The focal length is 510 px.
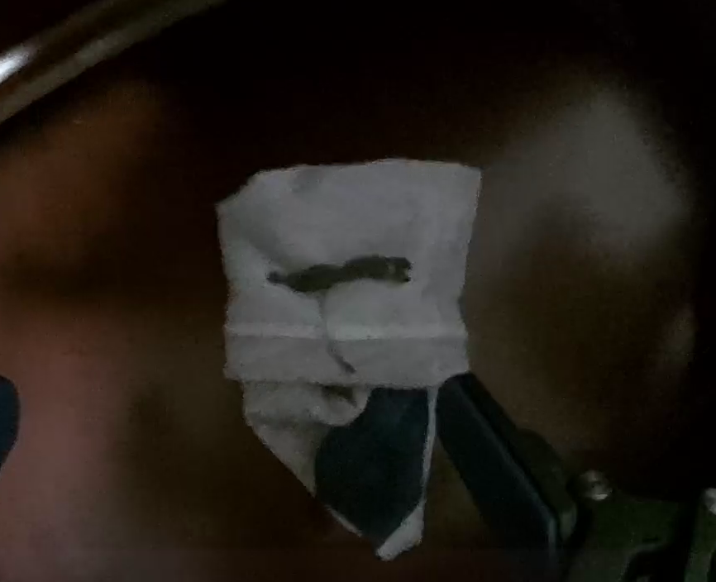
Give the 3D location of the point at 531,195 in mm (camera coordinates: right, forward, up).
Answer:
(62, 169, 31)

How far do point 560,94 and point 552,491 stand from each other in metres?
0.153

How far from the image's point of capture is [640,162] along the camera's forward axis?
17.6 cm

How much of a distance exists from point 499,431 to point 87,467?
0.414ft

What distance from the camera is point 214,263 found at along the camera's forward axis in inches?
6.09

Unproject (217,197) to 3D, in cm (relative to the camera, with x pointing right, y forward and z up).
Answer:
(-4.5, 15.8, 3.0)

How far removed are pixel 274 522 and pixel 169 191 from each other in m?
0.113

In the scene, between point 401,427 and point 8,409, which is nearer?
point 8,409

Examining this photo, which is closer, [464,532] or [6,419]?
[6,419]

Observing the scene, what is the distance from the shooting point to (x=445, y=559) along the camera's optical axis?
0.491 feet

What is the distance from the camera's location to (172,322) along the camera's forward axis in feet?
0.494

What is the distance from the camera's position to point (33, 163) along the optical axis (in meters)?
0.152

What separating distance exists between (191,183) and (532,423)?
139 mm

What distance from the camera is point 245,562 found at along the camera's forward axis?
0.469ft

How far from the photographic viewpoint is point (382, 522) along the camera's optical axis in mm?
135

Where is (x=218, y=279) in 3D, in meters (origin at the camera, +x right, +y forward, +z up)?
(-0.043, 0.154, 0.004)

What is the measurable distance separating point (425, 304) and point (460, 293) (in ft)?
0.067

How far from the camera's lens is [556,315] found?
6.45 inches

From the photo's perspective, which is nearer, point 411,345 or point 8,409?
point 8,409

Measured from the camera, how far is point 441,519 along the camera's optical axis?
15.2 cm
